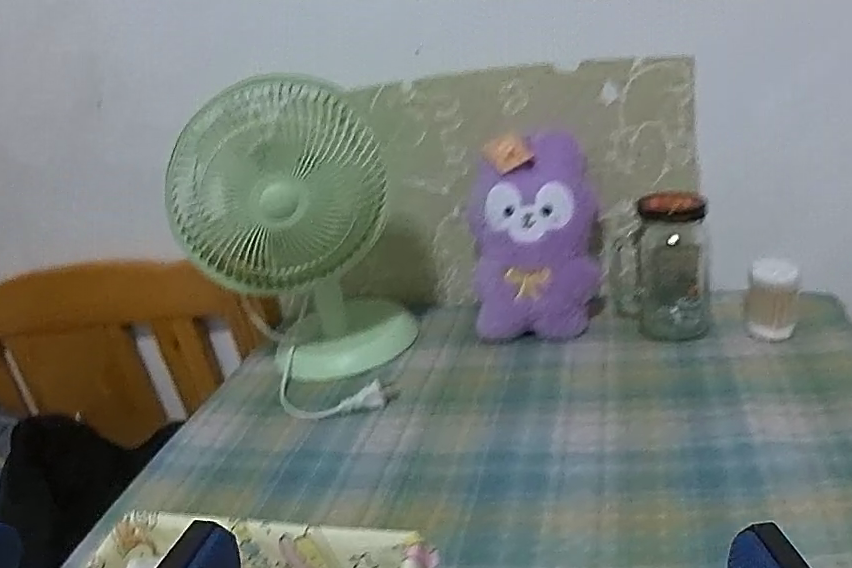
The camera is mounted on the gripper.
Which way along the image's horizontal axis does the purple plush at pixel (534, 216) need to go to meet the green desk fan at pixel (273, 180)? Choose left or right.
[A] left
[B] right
A

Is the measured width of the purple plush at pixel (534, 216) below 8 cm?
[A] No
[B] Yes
A

